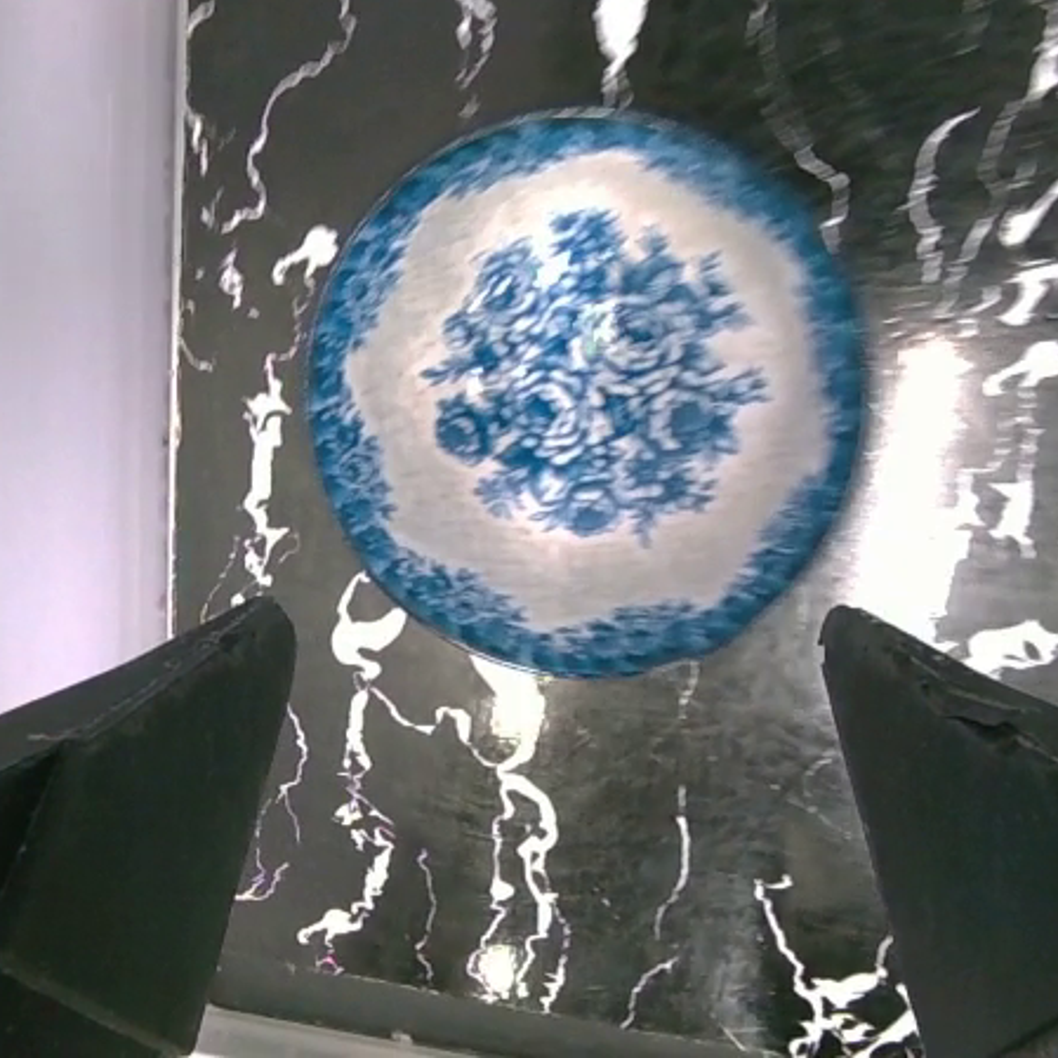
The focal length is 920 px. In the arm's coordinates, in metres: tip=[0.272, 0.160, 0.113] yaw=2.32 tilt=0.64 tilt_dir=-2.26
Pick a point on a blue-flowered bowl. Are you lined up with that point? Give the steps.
Blue-flowered bowl: at (590, 387)
Where the gripper would land if lowered vertically: (594, 501)
Offset right in the picture ≈ -0.003 m
Offset up in the picture ≈ 0.027 m
Picture right, in the arm's axes = (cos(yaw), sin(yaw)) = (cos(2.32), sin(2.32)) = (-0.681, 0.732)
Picture up, in the arm's axes = (-sin(yaw), cos(yaw)) = (-0.732, -0.681)
Move = offset right · picture right + offset up · picture up = -0.003 · (-0.681, 0.732) + 0.027 · (-0.732, -0.681) = (-0.018, -0.021) m
Target = tip + move = (0.272, 0.160) + (-0.018, -0.021) = (0.254, 0.139) m
Length of the move = √((-0.018)² + (-0.021)²) = 0.028 m
Lined up (within 0.02 m)? 0.028 ≥ 0.02, so no
